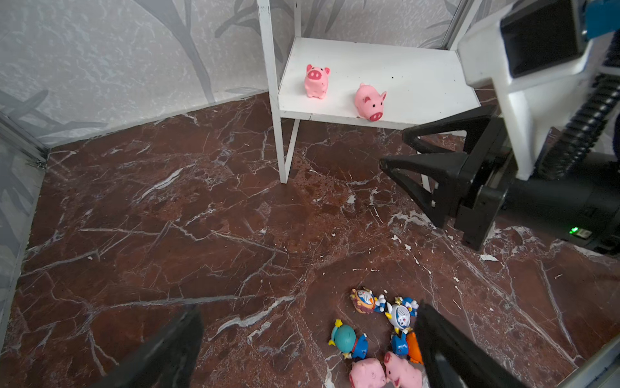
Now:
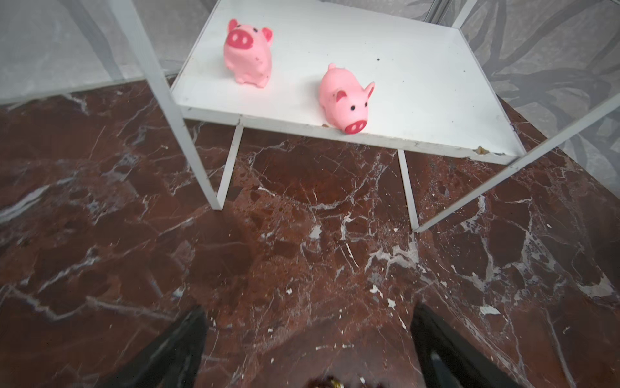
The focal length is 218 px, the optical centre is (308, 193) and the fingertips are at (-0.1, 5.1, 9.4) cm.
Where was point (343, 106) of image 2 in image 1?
[368, 105]
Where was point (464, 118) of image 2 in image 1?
[448, 109]
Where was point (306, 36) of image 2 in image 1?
[346, 66]
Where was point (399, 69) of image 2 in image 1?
[406, 82]
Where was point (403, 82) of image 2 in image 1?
[408, 90]
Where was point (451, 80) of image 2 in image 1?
[443, 87]
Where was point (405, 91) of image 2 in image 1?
[409, 96]
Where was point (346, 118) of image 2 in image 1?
[370, 111]
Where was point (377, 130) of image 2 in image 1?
[389, 119]
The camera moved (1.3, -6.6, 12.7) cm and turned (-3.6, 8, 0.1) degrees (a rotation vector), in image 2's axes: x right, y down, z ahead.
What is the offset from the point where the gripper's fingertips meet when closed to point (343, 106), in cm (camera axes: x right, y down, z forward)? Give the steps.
In image 1: (368, 105)
Lens distortion: small, but non-square pixels can throw off triangulation
Estimated depth ≈ 14.9 cm
Right of the camera ≈ 2.4 cm
Down from the camera ≈ -5.5 cm
From the fingertips = (right, down, depth) − fingertips = (2.4, -5.5, 14.9) − (-0.1, 5.1, 9.4) = (2.5, -10.6, 5.5) cm
If I closed now, would that point be between the fingertips? no
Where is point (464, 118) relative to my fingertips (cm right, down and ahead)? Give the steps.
In image 1: (448, 109)
Lens distortion: small
With the camera's turn undone = (448, 109) rotated by (3.6, -8, -0.1) degrees = (411, 100)
Parallax in x = 411 − 464 = -53 px
Pixels from centre = 411 − 308 = 103 px
Depth = (focal length × move right − pixels from centre × move ahead) / parallax = (218 × 1.3 − 103 × 12.7) / (-53) = (283.4 − 1308.1) / (-53) = -1024.7 / (-53) = 19.3 cm
Right of the camera ≈ 13.8 cm
Down from the camera ≈ -6.3 cm
From the fingertips = (right, down, depth) − fingertips = (13.8, -6.3, 19.3) − (-0.1, 5.1, 9.4) = (13.9, -11.4, 9.9) cm
If I closed now, would that point be between the fingertips? no
